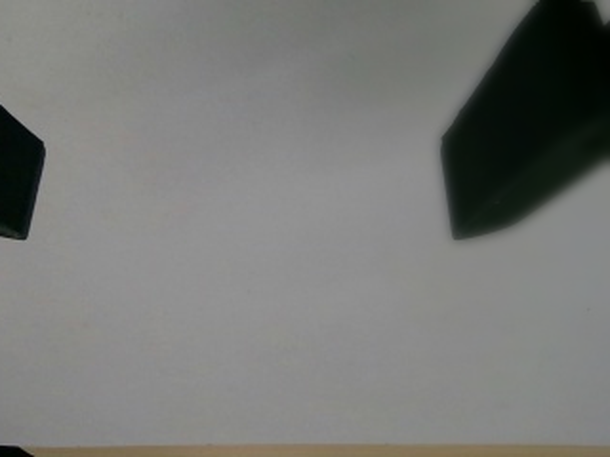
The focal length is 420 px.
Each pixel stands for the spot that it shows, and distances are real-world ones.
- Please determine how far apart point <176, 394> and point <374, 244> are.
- 274 millimeters.
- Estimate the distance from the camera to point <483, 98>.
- 79 millimeters.
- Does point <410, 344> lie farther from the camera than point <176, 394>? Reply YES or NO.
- NO.
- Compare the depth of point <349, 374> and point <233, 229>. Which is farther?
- Point <349, 374>.
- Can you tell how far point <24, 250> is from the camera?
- 291 millimeters.
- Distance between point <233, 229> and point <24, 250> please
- 170 millimeters.
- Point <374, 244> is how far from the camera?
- 251 millimeters.
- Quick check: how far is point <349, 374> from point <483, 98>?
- 298 millimeters.
